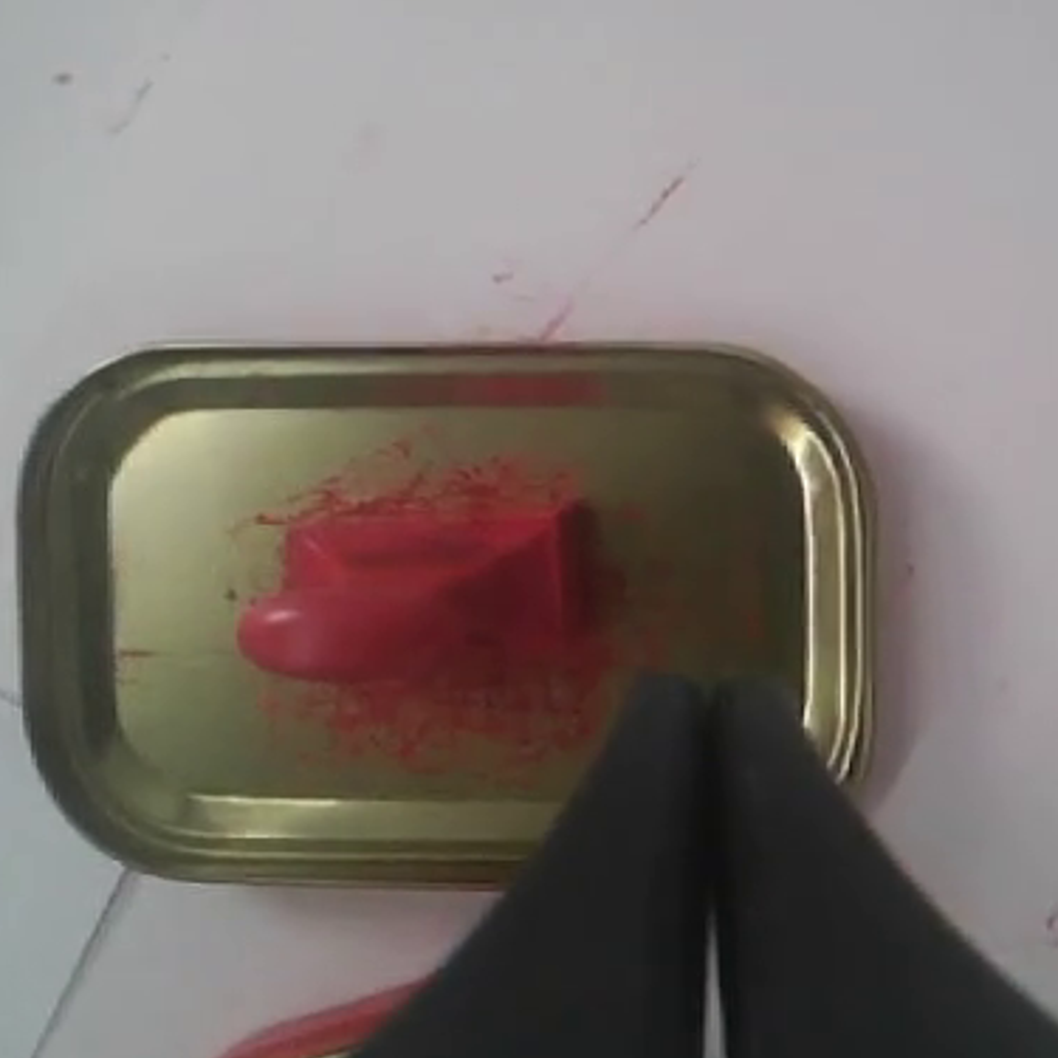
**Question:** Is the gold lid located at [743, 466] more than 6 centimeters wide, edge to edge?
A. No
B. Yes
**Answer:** B. Yes

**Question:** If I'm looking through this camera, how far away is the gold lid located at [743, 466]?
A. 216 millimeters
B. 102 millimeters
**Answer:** A. 216 millimeters

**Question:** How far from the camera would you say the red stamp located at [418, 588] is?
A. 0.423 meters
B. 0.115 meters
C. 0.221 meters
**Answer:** C. 0.221 meters

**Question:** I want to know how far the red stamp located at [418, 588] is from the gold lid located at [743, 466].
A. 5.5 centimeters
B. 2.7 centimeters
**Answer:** A. 5.5 centimeters

